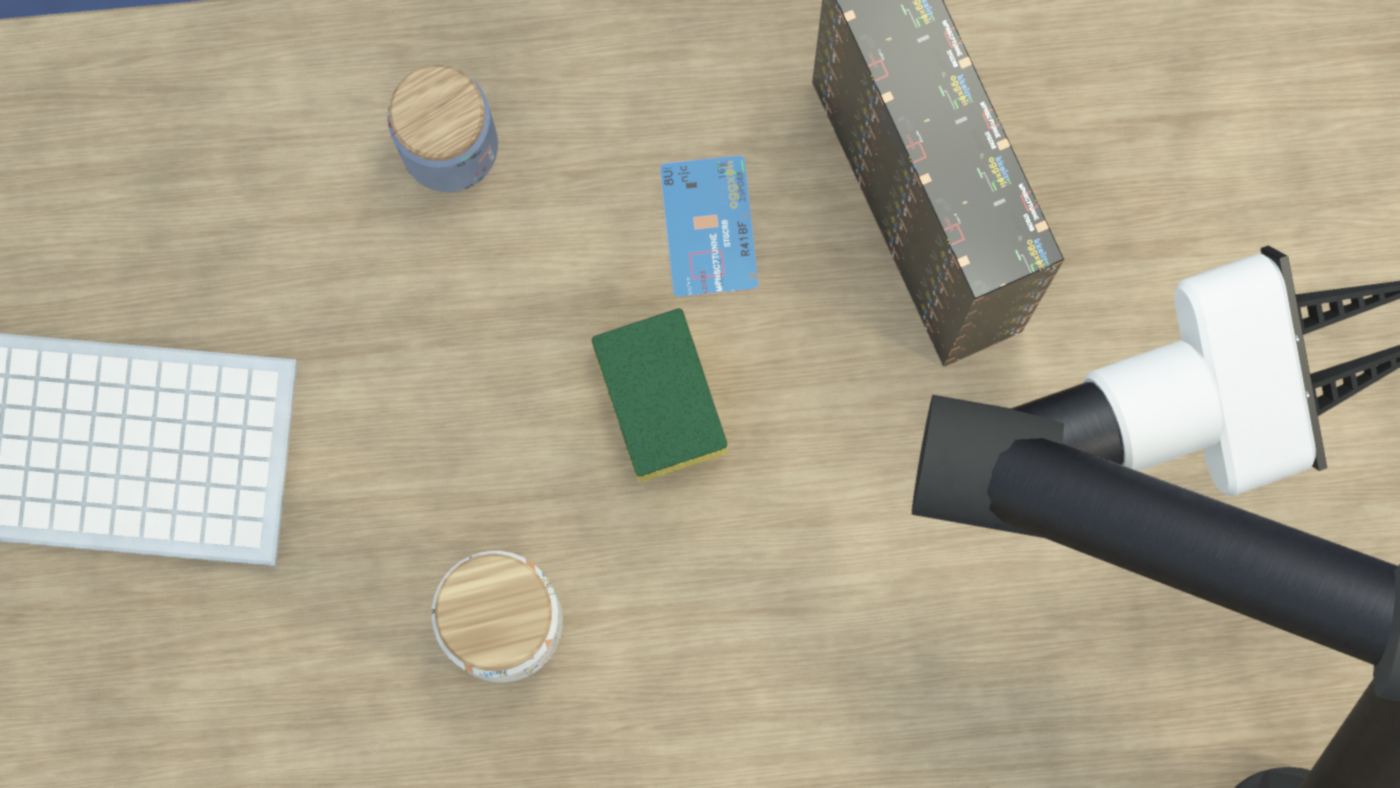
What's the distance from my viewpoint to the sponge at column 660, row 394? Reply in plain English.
The z-distance from the camera to the sponge at column 660, row 394 is 2.29 meters.
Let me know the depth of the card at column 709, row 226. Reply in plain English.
From where the picture was taken, the card at column 709, row 226 is about 2.34 meters away.
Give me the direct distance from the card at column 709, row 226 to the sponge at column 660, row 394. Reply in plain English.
The straight-line distance between the card at column 709, row 226 and the sponge at column 660, row 394 is 0.12 meters.
